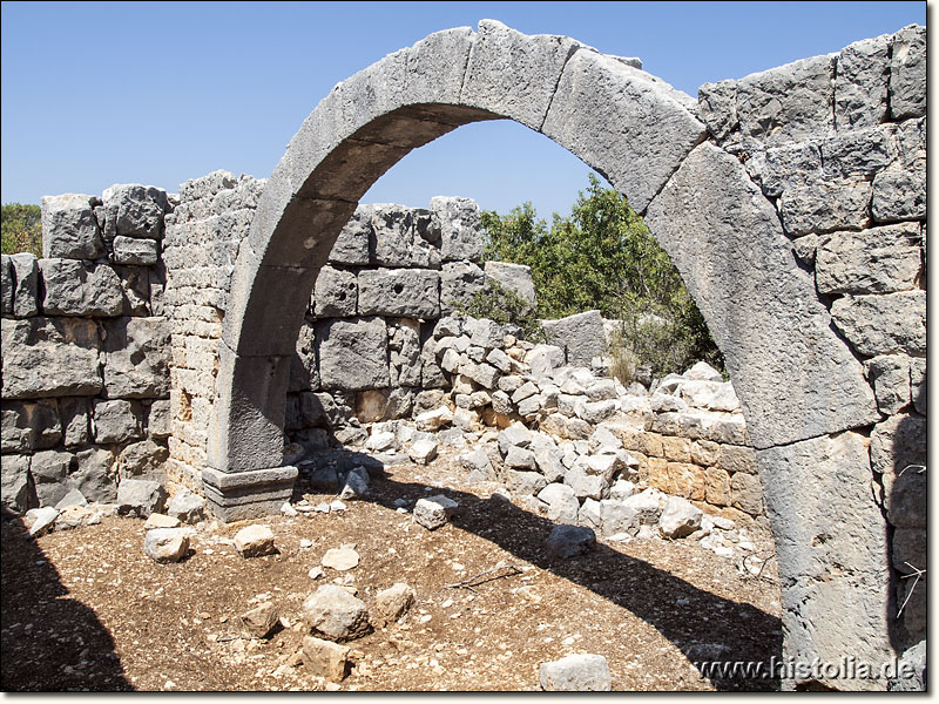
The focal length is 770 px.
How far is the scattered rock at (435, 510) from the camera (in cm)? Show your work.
Edge pixels: (413, 509), (457, 509)
Actual span: about 34.3 cm
Apparent span = 457 - 413 = 44 px
Depth = focal length * actual span / apparent span = 770 * 34.3 / 44 = 600.2 cm
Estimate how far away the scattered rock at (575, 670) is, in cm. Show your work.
Edge pixels: (539, 672), (610, 672)
Actual span: about 31.4 cm
Apparent span = 610 - 539 = 71 px
Depth = focal length * actual span / apparent span = 770 * 31.4 / 71 = 340.5 cm
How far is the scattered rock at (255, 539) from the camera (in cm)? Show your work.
Edge pixels: (233, 541), (275, 541)
Actual span: about 30.2 cm
Apparent span = 275 - 233 = 42 px
Depth = focal length * actual span / apparent span = 770 * 30.2 / 42 = 553.7 cm
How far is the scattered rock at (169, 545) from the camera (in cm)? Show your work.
Edge pixels: (143, 545), (189, 545)
Actual span: about 33.1 cm
Apparent span = 189 - 143 = 46 px
Depth = focal length * actual span / apparent span = 770 * 33.1 / 46 = 554.1 cm
